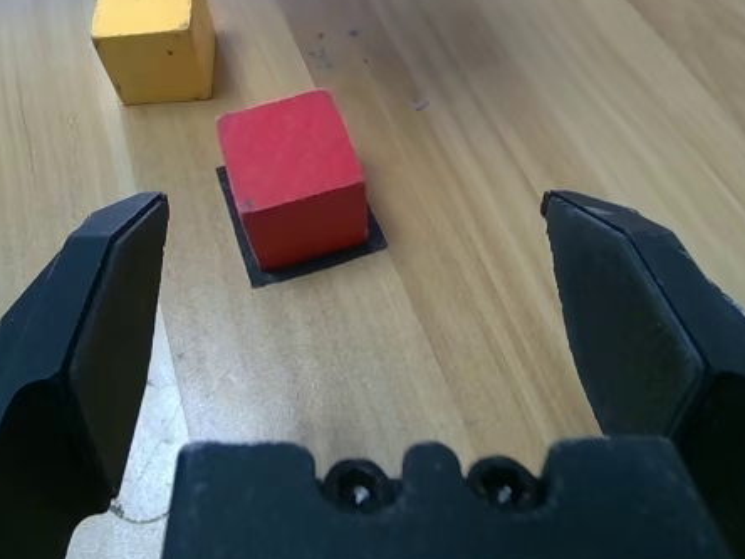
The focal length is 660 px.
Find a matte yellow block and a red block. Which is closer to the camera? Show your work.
Matte yellow block: pixel (151, 31), depth ≈ 25.1 cm
Red block: pixel (297, 182), depth ≈ 20.9 cm
Comparison: 20.9 < 25.1
Closer: red block
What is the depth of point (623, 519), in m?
0.056
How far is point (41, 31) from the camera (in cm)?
31.3
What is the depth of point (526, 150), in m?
0.251
